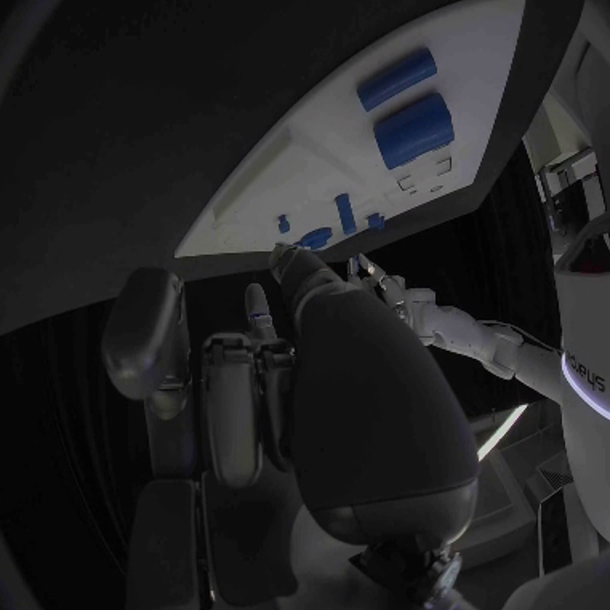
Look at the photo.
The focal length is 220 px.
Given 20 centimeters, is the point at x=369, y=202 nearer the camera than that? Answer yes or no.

no

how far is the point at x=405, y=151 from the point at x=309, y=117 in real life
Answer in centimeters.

7.4

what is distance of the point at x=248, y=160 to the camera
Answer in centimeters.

14.9

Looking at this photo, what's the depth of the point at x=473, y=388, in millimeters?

1238

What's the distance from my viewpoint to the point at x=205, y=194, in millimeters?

176

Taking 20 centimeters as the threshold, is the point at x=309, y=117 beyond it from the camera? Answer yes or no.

no

